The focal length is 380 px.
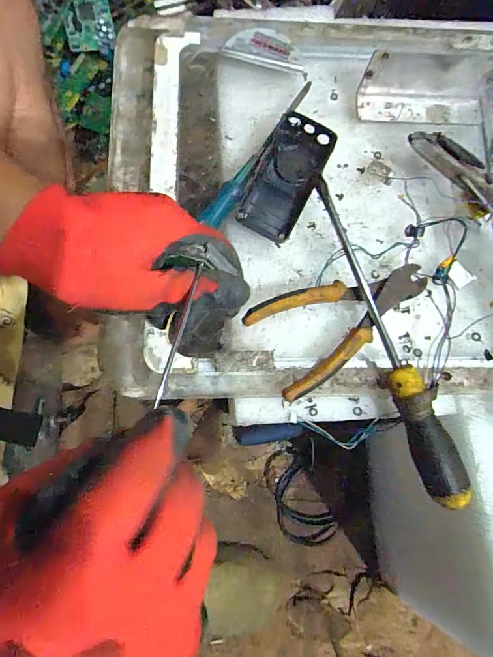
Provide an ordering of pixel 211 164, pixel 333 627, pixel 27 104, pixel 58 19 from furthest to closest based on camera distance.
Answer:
pixel 58 19 → pixel 333 627 → pixel 211 164 → pixel 27 104

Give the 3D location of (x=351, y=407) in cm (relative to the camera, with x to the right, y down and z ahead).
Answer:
(9.8, 7.4, 35.2)

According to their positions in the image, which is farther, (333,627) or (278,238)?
(333,627)

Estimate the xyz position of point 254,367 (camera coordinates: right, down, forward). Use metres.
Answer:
(0.007, 0.035, 0.336)

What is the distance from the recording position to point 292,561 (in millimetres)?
562

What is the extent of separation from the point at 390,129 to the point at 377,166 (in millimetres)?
48

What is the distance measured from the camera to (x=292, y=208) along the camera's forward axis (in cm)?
35.9

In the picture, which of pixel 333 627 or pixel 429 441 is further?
pixel 333 627

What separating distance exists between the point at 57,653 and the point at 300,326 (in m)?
0.281

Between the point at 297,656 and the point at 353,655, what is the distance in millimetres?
80

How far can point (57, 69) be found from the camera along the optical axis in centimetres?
68.5

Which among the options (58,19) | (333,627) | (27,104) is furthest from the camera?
(58,19)

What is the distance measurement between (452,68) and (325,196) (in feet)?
0.613

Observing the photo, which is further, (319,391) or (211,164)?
(211,164)

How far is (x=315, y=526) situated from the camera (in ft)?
1.890

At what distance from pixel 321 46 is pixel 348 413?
1.288 feet

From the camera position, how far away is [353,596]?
1.803 feet

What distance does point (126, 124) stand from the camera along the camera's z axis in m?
0.380

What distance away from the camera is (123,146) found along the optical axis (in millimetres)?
372

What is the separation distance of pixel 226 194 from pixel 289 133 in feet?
0.307

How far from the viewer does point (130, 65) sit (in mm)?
388

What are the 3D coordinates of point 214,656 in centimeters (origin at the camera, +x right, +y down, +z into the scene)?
(-4.6, 47.6, 54.6)

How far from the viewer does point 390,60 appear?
0.369m
